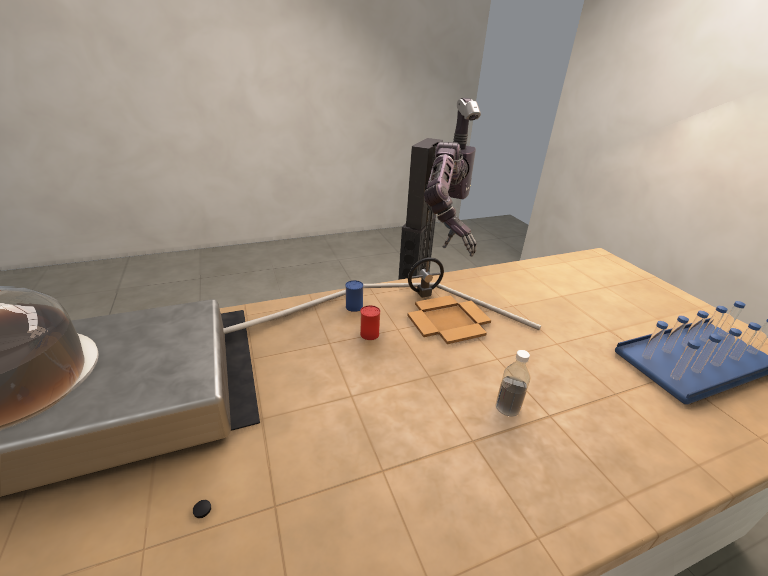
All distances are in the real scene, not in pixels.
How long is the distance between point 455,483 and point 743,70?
8.042 feet

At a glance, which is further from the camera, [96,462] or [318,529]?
[96,462]

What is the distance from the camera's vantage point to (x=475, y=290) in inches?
65.60

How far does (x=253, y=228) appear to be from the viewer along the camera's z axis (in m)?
3.865

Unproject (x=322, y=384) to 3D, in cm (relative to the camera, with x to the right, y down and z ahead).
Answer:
(-18.2, 28.6, 116.4)

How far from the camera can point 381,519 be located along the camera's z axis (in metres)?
0.836

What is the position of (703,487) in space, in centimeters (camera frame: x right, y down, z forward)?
(75.7, 47.3, 93.2)

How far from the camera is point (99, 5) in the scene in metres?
2.705

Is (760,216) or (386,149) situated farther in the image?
(386,149)

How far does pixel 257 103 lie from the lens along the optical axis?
334.3 cm

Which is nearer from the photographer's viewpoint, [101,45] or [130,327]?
[130,327]

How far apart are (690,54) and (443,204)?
6.556 feet

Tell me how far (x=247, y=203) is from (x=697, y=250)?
3.477m

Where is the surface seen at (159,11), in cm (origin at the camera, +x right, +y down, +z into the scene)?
(-161.7, -199.2, 283.1)

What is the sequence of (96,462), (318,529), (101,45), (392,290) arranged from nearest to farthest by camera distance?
(318,529)
(96,462)
(392,290)
(101,45)

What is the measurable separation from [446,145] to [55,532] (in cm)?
148.3

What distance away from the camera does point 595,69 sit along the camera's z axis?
268.9 cm

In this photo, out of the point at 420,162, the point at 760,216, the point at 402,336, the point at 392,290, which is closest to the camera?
the point at 402,336

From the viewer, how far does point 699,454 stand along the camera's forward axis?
1010mm

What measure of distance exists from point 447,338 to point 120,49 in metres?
3.234

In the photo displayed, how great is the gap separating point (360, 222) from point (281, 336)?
9.973 ft

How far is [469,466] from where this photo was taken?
3.126 feet

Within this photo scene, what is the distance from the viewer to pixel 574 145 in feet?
9.660
